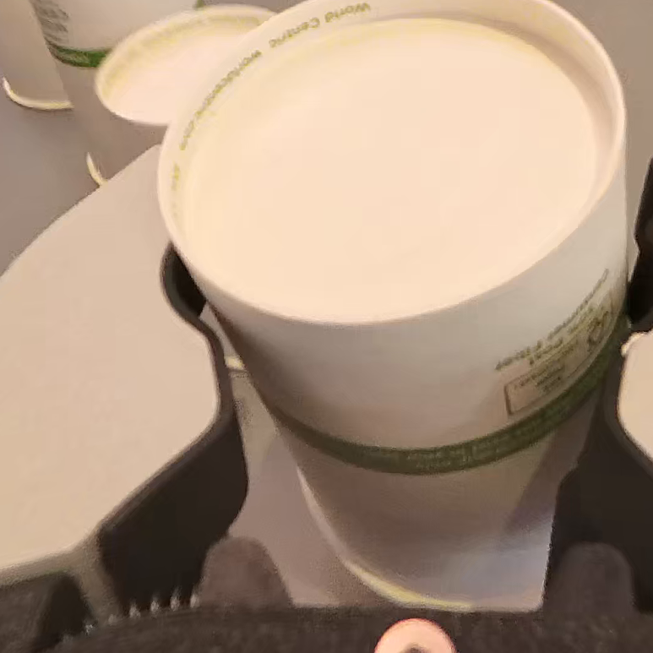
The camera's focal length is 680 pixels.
the spot at pixel (96,461) camera range:
7.5 cm
the spot at pixel (156,136) distance from lens:
19.6 cm
the spot at pixel (309,121) depth from viewpoint:
9.4 cm
the spot at pixel (204,174)-the spot at pixel (5,605) closer to camera:
the spot at pixel (5,605)
camera range to the spot at pixel (454,179):
8.2 cm
the spot at pixel (146,410) distance from lens:
7.9 cm
